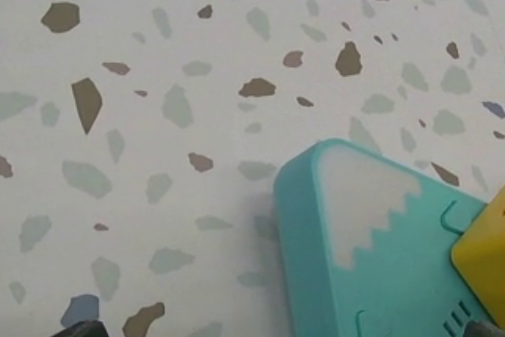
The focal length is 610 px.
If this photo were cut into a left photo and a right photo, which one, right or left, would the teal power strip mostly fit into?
right

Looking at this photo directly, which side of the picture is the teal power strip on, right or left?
right

